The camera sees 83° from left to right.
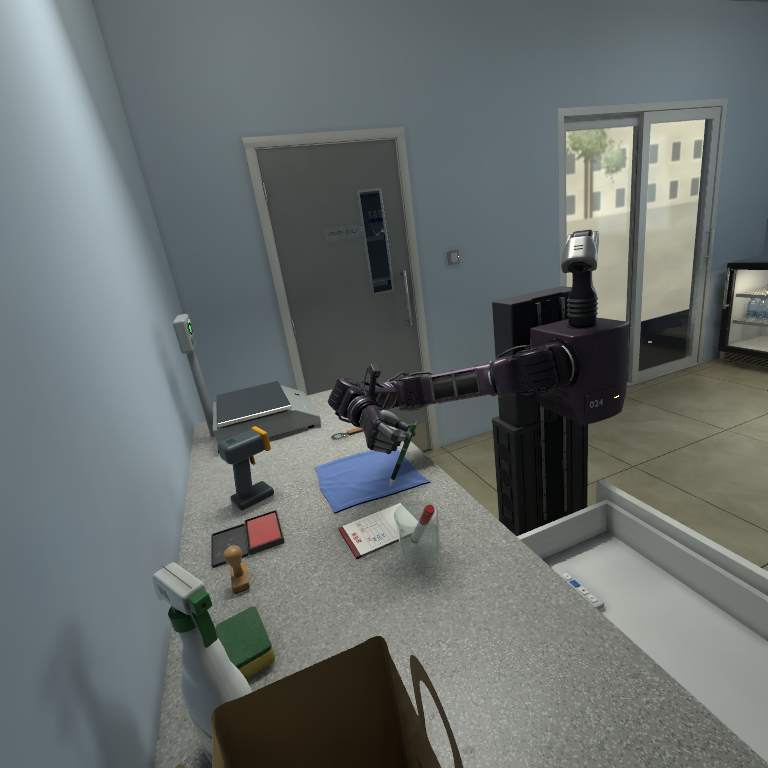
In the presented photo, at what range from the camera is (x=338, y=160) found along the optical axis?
7.823 ft

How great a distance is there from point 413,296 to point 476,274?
1.557 feet

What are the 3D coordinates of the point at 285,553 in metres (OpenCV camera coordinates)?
(-0.196, 0.338, 0.860)

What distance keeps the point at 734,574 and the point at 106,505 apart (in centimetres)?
101.7

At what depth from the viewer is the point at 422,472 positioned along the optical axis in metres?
1.08

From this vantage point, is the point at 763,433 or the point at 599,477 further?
the point at 763,433

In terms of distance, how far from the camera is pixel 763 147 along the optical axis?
11.515 ft

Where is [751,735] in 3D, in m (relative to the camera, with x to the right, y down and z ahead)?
(0.506, 0.484, 0.593)

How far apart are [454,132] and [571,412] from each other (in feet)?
7.23

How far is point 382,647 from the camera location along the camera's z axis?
40.8 centimetres

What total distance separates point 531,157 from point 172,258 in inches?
89.67

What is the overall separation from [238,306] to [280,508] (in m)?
1.65

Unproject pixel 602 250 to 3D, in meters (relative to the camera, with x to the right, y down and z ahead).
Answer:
(2.735, -1.671, 5.396)

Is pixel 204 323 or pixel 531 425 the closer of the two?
pixel 531 425

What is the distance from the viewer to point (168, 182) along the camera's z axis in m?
2.13

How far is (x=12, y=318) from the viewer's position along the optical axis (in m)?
0.47

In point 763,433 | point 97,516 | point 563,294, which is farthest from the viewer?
point 763,433

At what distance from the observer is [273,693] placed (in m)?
0.38

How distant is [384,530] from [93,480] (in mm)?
519

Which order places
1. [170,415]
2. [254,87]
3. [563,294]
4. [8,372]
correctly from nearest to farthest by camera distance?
[8,372] → [563,294] → [170,415] → [254,87]

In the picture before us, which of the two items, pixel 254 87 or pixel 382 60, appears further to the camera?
pixel 382 60

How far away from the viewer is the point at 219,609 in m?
0.74

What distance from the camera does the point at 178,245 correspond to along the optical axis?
2.21 metres
